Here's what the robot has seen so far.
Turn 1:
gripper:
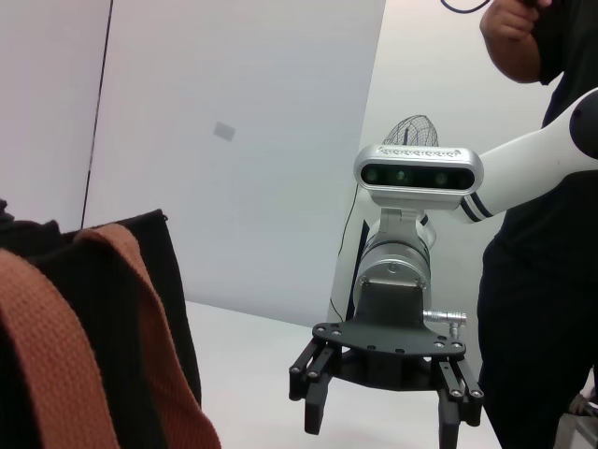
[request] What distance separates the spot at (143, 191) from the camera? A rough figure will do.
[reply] approx. 0.90 meters
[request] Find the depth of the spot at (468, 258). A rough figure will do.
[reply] approx. 2.15 meters
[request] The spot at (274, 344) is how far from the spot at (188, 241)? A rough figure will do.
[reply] approx. 0.23 meters
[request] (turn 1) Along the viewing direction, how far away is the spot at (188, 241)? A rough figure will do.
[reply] approx. 0.91 meters
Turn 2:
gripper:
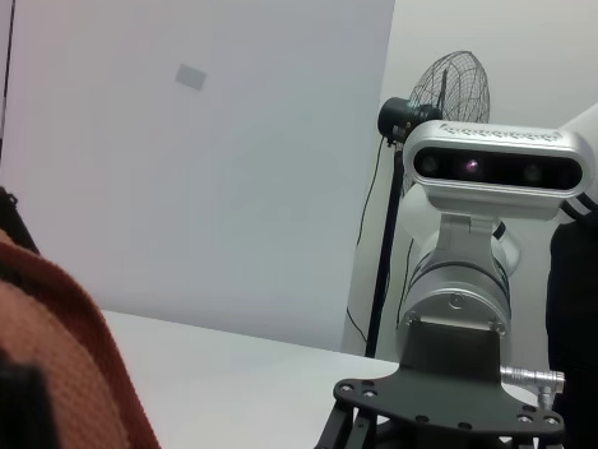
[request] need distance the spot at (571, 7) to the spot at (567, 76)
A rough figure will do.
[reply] approx. 0.17 meters
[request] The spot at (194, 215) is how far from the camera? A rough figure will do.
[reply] approx. 0.88 meters
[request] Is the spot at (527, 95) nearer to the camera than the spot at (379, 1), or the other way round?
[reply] the spot at (379, 1)
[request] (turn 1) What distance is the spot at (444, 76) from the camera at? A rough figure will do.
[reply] approx. 1.98 meters
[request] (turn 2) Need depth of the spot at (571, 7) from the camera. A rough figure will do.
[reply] approx. 1.95 meters
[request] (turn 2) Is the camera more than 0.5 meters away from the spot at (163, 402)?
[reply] yes
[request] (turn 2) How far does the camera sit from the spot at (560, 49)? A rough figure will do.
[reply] approx. 1.98 meters
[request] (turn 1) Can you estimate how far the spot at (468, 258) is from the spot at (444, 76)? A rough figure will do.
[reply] approx. 0.67 meters
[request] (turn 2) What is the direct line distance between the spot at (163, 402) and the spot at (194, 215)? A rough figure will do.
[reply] approx. 0.26 meters
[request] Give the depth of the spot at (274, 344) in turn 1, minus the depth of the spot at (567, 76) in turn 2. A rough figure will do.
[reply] -1.19 meters
